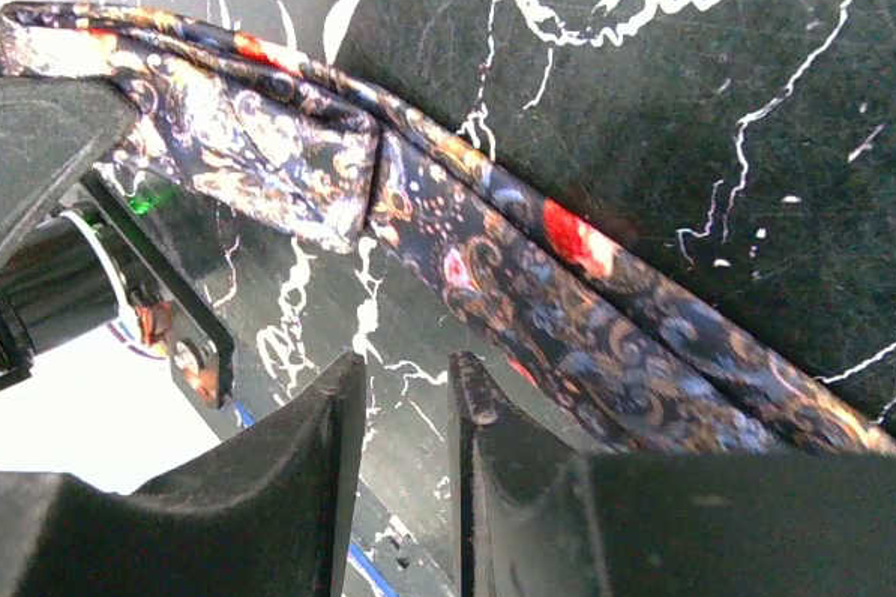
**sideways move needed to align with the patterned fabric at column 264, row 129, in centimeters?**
Left 3 cm.

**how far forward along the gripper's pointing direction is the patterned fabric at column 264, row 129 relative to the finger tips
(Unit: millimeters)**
39 mm.

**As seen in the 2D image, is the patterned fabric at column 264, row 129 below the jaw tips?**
No.

